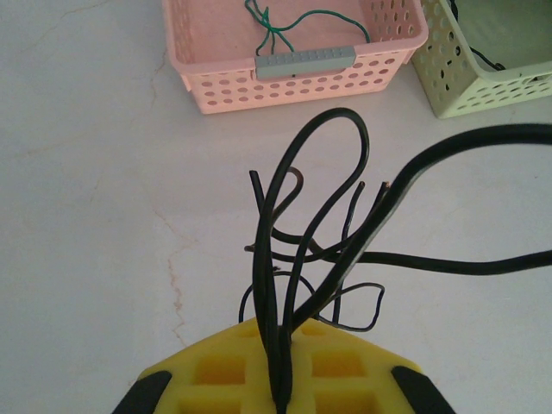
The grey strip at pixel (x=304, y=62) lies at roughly 26.1 cm from the camera.
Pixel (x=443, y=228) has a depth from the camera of 31.3 cm.
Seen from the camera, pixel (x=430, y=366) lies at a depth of 28.1 cm.
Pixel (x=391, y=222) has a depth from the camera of 31.4 cm.
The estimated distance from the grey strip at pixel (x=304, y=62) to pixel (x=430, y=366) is 26.8 cm.
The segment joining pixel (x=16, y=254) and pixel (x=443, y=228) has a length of 38.8 cm.
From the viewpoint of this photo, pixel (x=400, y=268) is 30.2 cm away.
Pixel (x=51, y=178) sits 31.9 cm from the camera.
